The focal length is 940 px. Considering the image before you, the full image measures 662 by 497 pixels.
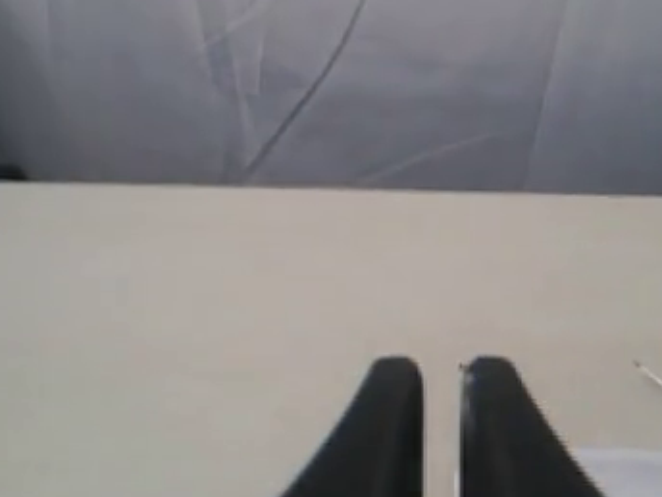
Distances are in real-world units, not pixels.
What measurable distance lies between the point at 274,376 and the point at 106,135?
0.363 metres

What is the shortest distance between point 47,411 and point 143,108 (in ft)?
1.183

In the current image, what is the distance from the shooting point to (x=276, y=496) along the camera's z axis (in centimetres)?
45.4

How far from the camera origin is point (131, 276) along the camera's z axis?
574 mm

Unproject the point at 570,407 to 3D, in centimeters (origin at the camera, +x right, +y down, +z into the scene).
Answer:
(13.2, 8.8, 52.0)

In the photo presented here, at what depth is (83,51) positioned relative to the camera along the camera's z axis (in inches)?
29.75

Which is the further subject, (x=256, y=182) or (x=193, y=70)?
(x=256, y=182)

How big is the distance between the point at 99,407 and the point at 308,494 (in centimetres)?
42.0

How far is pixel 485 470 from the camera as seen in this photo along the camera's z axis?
9.1 cm

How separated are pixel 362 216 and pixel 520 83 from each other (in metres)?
0.243

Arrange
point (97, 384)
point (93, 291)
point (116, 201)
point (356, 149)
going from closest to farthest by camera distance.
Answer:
point (97, 384) < point (93, 291) < point (116, 201) < point (356, 149)

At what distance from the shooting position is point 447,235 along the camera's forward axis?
2.115 ft

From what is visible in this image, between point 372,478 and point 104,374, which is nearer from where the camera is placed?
point 372,478

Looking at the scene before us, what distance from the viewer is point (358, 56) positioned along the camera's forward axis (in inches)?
30.54

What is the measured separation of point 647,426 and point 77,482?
0.290m

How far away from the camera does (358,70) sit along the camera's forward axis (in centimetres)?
78.3

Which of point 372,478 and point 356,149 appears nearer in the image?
point 372,478

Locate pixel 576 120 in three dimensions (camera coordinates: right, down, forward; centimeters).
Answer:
(22.2, -11.5, 83.5)

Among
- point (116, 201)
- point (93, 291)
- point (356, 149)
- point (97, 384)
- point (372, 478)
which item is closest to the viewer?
point (372, 478)

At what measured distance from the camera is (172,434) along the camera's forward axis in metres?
0.478

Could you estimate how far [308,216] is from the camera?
0.645 metres

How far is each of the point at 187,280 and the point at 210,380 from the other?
0.085 meters

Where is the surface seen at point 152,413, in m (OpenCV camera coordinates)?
(-0.086, 0.080, 0.489)
